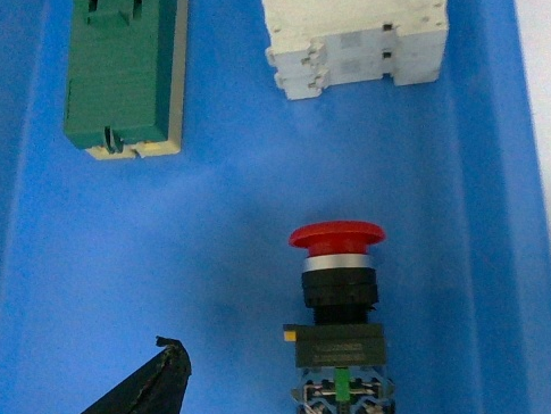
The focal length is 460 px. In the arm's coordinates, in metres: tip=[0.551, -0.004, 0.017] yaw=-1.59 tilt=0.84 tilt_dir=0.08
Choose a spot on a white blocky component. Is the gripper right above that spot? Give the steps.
White blocky component: at (357, 32)
Spot straight below the gripper: (362, 367)
Error right in the image ≈ 0.000 m
Error up in the image ≈ 0.129 m
Image right, in the arm's axes = (cos(yaw), sin(yaw)) = (cos(-1.59), sin(-1.59)) = (-0.019, -1.000)
Image up, in the arm's axes = (-sin(yaw), cos(yaw)) = (1.000, -0.019)
Move = error right * image right + error up * image up = 0.000 * (-0.019, -1.000) + 0.129 * (1.000, -0.019) = (0.129, -0.002) m
Goal = tip + move = (0.551, -0.004) + (0.129, -0.002) = (0.680, -0.006) m
Length of the move = sqrt(0.129^2 + (-0.002)^2) = 0.129 m
Lined up (within 0.02 m)? 0.129 >= 0.02, so no
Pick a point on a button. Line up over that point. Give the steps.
Button: at (337, 329)
Spot straight below the gripper: (362, 367)
Error right in the image ≈ -0.009 m
Error up in the image ≈ 0.013 m
Image right, in the arm's axes = (cos(yaw), sin(yaw)) = (cos(-1.59), sin(-1.59)) = (-0.019, -1.000)
Image up, in the arm's axes = (-sin(yaw), cos(yaw)) = (1.000, -0.019)
Move = error right * image right + error up * image up = -0.009 * (-0.019, -1.000) + 0.013 * (1.000, -0.019) = (0.013, 0.009) m
Goal = tip + move = (0.551, -0.004) + (0.013, 0.009) = (0.564, 0.005) m
Length of the move = sqrt(0.013^2 + 0.009^2) = 0.016 m
Lined up before the move (within 0.02 m)? 0.016 < 0.02, so yes
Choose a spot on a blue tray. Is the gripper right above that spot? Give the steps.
Blue tray: at (73, 294)
Spot straight below the gripper: (362, 367)
Error right in the image ≈ -0.132 m
Error up in the image ≈ 0.033 m
Image right, in the arm's axes = (cos(yaw), sin(yaw)) = (cos(-1.59), sin(-1.59)) = (-0.019, -1.000)
Image up, in the arm's axes = (-sin(yaw), cos(yaw)) = (1.000, -0.019)
Move = error right * image right + error up * image up = -0.132 * (-0.019, -1.000) + 0.033 * (1.000, -0.019) = (0.036, 0.131) m
Goal = tip + move = (0.551, -0.004) + (0.036, 0.131) = (0.587, 0.127) m
Length of the move = sqrt(0.036^2 + 0.131^2) = 0.136 m
Lined up (within 0.02 m)? 0.136 >= 0.02, so no
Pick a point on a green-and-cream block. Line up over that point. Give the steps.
Green-and-cream block: at (124, 65)
Spot straight below the gripper: (362, 367)
Error right in the image ≈ -0.100 m
Error up in the image ≈ 0.125 m
Image right, in the arm's axes = (cos(yaw), sin(yaw)) = (cos(-1.59), sin(-1.59)) = (-0.019, -1.000)
Image up, in the arm's axes = (-sin(yaw), cos(yaw)) = (1.000, -0.019)
Move = error right * image right + error up * image up = -0.100 * (-0.019, -1.000) + 0.125 * (1.000, -0.019) = (0.127, 0.098) m
Goal = tip + move = (0.551, -0.004) + (0.127, 0.098) = (0.678, 0.094) m
Length of the move = sqrt(0.127^2 + 0.098^2) = 0.160 m
Lined up before the move (within 0.02 m)? 0.160 >= 0.02, so no
